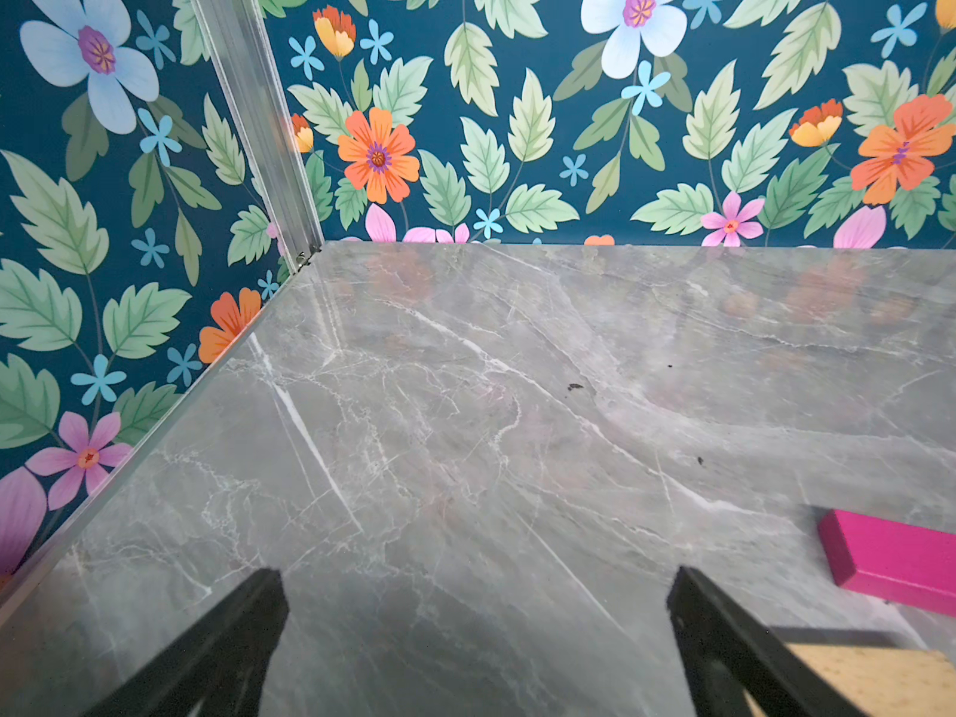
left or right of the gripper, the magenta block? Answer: Right, I think.
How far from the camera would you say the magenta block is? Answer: Looks like 16.1 cm.
